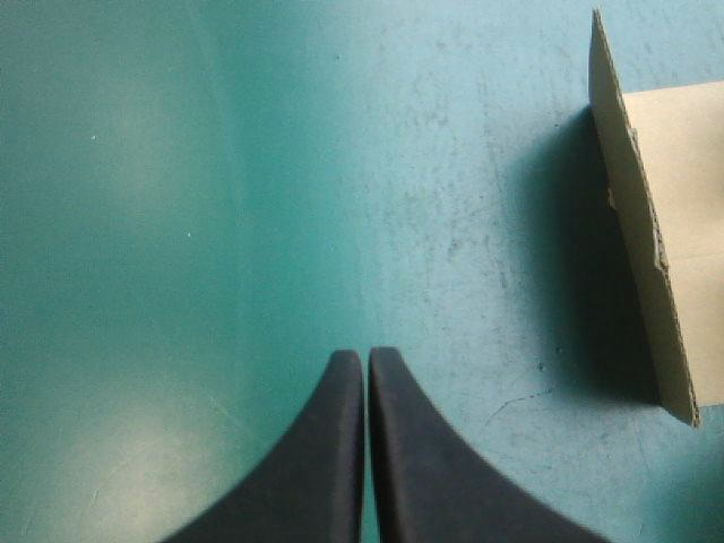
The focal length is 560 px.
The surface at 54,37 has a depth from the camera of 36.4 centimetres.
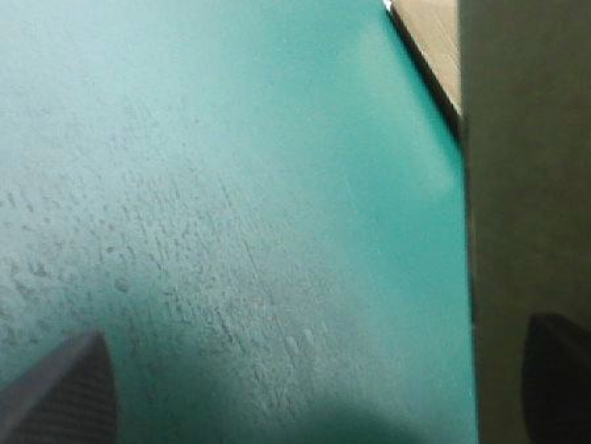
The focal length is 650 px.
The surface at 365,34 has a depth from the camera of 84.7 centimetres.
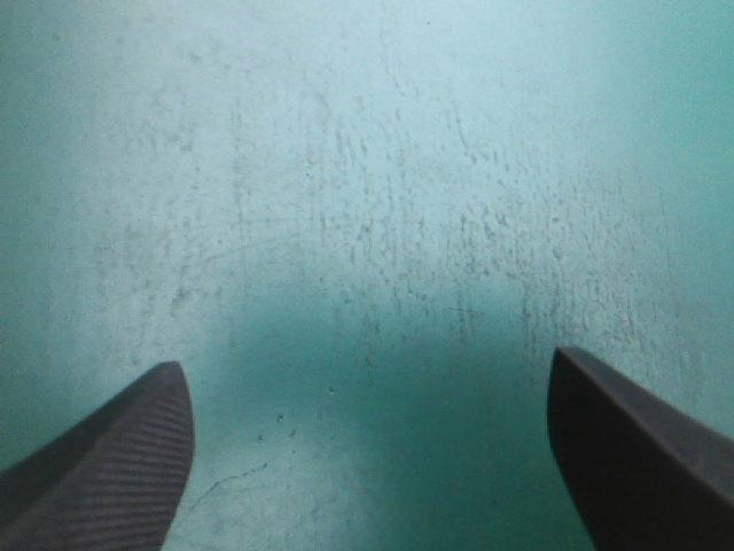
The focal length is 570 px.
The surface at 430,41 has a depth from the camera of 39.0 centimetres.
